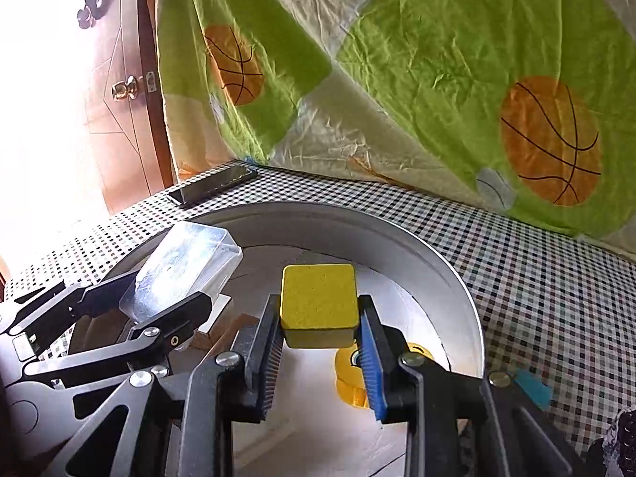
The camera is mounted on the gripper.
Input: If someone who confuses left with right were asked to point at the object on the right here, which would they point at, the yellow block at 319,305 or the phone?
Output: the phone
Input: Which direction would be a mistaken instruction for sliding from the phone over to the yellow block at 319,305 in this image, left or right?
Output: left
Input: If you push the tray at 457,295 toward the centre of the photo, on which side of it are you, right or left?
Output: right
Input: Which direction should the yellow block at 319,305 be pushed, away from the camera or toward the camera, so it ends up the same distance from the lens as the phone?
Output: away from the camera
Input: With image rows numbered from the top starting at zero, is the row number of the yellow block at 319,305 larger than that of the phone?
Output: yes
